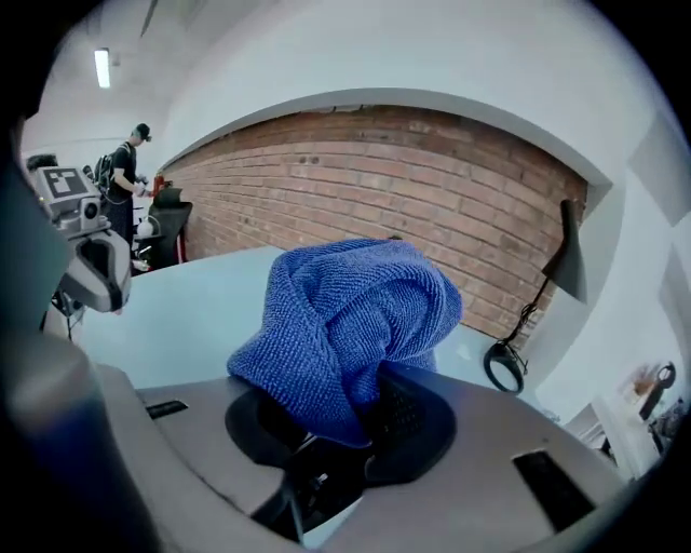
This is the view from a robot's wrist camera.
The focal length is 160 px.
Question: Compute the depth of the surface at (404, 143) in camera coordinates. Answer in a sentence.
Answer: In this image, the depth of the surface at (404, 143) is roughly 0.454 m.

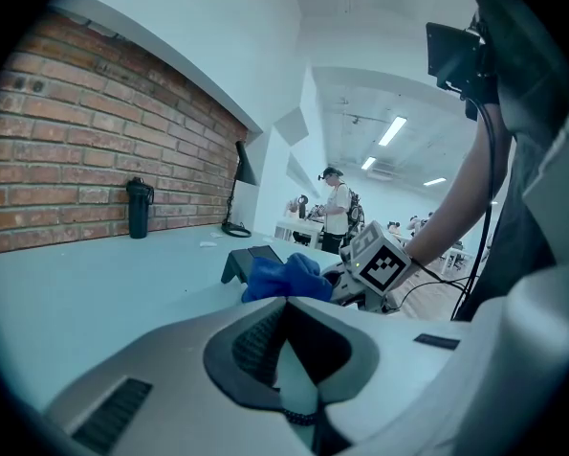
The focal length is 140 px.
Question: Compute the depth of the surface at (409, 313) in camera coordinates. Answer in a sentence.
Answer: In this image, the depth of the surface at (409, 313) is roughly 1.522 m.

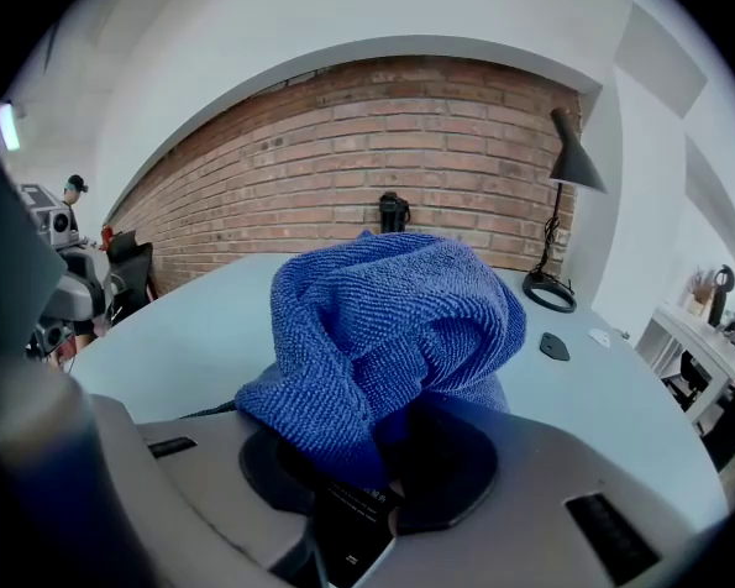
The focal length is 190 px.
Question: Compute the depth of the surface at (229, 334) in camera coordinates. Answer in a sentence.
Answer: In this image, the depth of the surface at (229, 334) is roughly 0.288 m.

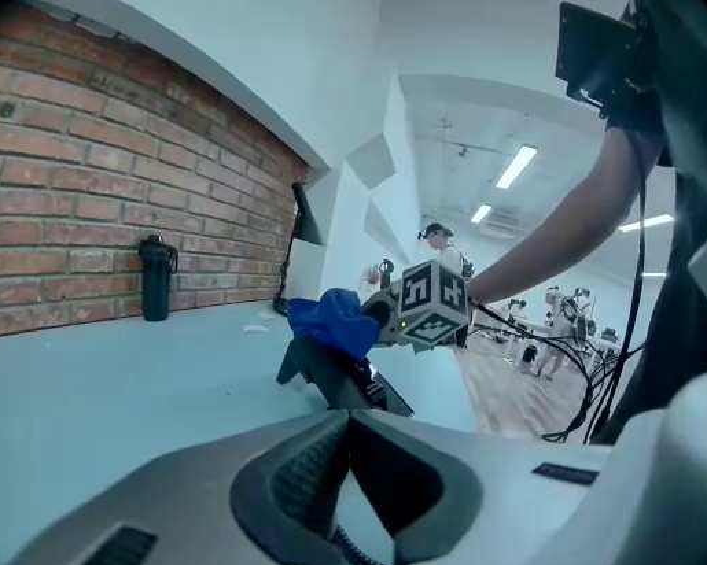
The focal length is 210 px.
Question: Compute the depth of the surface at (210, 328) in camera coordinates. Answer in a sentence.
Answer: In this image, the depth of the surface at (210, 328) is roughly 0.465 m.

